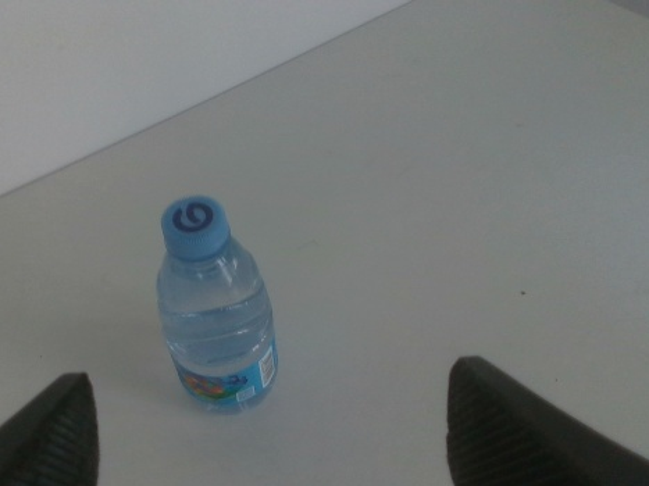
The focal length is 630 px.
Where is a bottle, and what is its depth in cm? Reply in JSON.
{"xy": [216, 313], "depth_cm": 32.6}
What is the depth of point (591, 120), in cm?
56.0
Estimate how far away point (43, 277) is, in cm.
50.5
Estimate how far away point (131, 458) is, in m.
0.399
